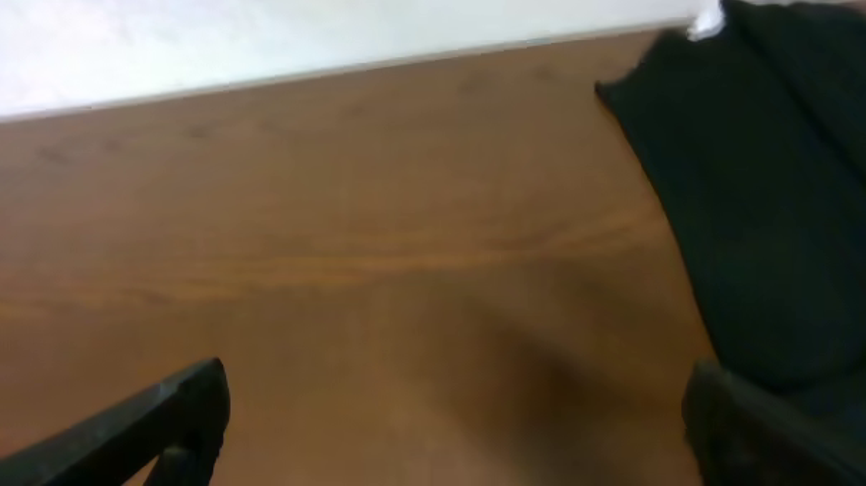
What lateral offset do the fingertips have to make up to be aligned with the dark fabric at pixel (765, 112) (cm)? Roughly is fine. Reply in plain English.
Compared with the fingertips, the dark fabric sits off to the side by 26 centimeters to the right.
Ignoring left-right and up-down, how far ahead of the fingers along the approach axis is the dark fabric (cm)? Roughly is fine. Reply in plain English.
In the gripper's forward direction, the gap from the tips to the dark fabric measures 32 centimeters.
